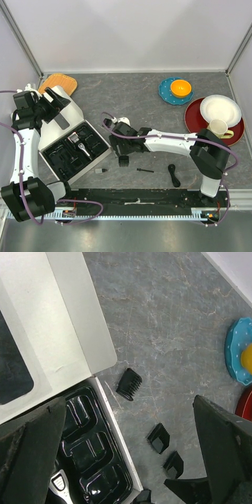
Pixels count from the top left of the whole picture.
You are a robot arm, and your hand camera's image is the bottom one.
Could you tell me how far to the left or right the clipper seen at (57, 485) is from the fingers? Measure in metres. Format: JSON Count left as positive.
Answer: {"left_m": 0.091}
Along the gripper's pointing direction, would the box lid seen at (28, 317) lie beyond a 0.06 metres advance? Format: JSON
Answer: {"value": true}
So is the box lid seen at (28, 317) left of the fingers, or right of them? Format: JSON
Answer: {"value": "left"}
